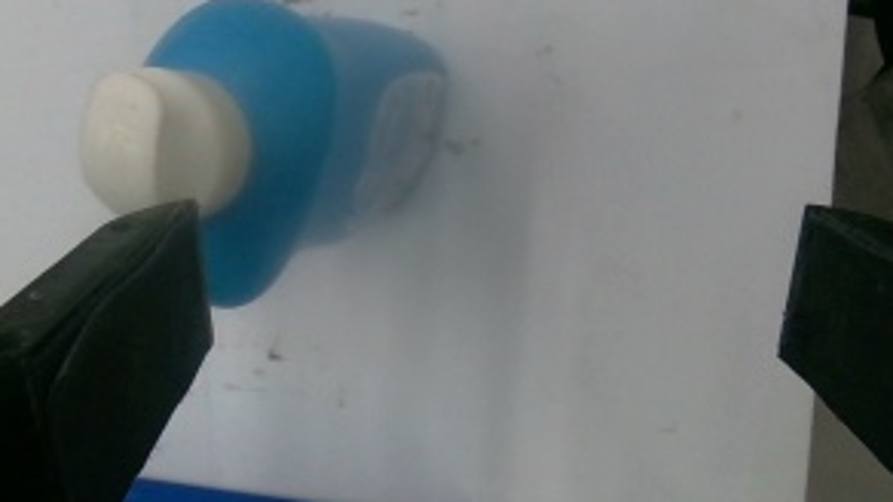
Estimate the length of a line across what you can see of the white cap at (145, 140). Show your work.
Real span: about 3.1 cm
Endpoints: (84, 140), (249, 140)
Span in the image = 249 - 84 = 165 px
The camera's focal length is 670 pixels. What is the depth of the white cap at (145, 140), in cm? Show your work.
Depth = focal length * real span / span in the image = 670 * 3.1 / 165 = 12.6 cm
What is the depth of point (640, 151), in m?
0.296
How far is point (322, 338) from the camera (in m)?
0.339
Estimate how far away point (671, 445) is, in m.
0.311
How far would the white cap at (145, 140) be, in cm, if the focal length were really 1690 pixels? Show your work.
Depth = focal length * real span / span in the image = 1690 * 3.1 / 165 = 31.8 cm
